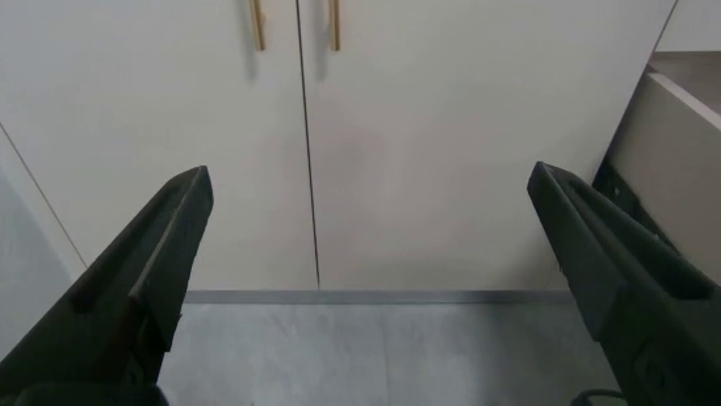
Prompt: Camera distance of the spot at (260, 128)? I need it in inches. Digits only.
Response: 21.1

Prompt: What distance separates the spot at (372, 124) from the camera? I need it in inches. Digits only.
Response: 21.3

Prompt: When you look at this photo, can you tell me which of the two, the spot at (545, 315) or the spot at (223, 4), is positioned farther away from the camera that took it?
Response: spot at (545, 315)

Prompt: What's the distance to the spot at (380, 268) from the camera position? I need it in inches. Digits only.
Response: 28.4

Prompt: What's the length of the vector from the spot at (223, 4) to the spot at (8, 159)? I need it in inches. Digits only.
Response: 14.7

